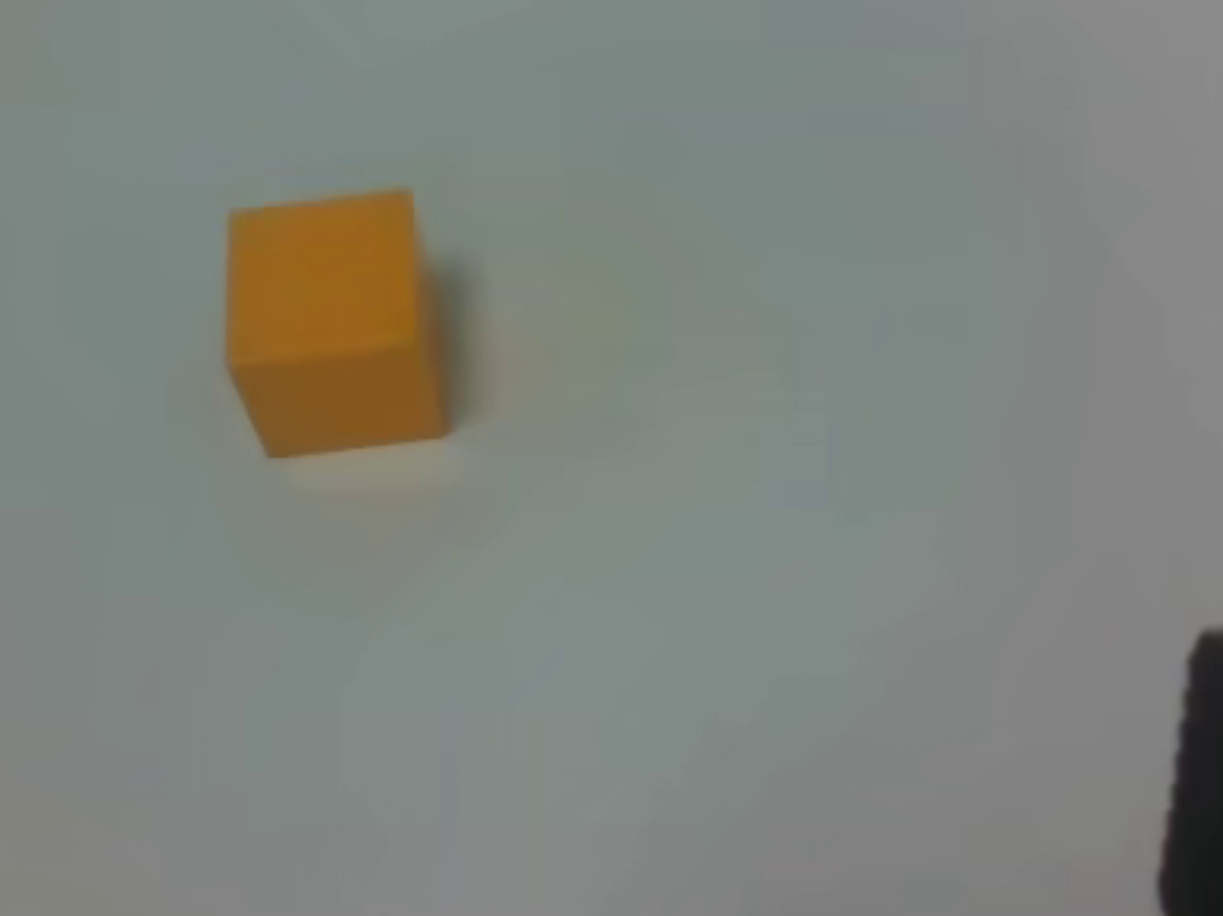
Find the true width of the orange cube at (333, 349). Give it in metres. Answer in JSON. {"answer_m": 0.036}
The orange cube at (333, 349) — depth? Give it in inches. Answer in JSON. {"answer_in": 13.0}
